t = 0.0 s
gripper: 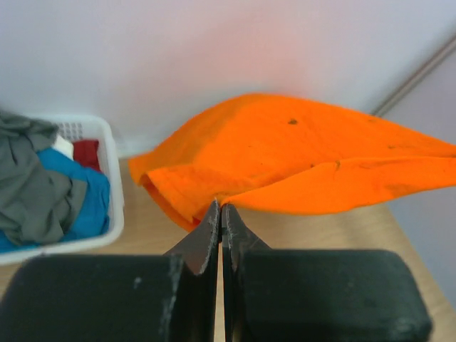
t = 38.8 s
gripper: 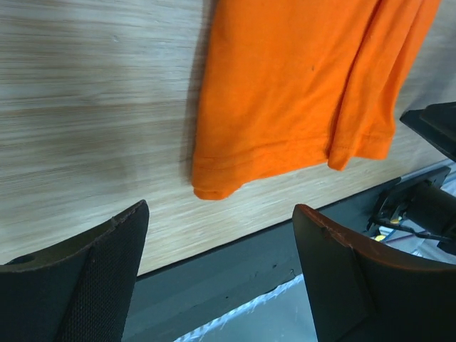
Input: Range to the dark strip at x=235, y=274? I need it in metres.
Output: about 0.271 m
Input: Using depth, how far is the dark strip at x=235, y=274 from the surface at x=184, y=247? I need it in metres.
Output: about 0.084 m
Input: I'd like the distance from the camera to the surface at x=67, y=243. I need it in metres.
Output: about 0.089 m
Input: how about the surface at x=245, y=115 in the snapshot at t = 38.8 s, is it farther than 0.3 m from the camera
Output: nope
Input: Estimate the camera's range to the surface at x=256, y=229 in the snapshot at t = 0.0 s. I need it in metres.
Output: about 0.650 m
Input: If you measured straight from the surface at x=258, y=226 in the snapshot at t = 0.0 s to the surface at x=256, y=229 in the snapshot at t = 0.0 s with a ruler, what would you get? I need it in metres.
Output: about 0.010 m
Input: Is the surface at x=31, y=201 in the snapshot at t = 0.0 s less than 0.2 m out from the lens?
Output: nope
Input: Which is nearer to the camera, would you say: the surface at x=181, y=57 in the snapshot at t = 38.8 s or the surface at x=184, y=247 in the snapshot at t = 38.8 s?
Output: the surface at x=181, y=57 in the snapshot at t = 38.8 s
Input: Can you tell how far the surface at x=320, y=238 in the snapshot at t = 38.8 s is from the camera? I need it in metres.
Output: about 0.104 m
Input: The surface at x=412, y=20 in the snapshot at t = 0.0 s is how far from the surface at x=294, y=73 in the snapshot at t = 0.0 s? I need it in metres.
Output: about 0.283 m
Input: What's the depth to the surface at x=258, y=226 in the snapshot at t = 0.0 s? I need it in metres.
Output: about 0.656 m
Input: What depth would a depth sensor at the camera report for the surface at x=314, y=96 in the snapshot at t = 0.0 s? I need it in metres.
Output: about 0.731 m
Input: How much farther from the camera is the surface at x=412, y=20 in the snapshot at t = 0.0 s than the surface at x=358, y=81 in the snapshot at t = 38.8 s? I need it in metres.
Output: 0.412 m
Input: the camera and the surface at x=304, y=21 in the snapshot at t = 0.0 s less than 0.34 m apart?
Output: nope
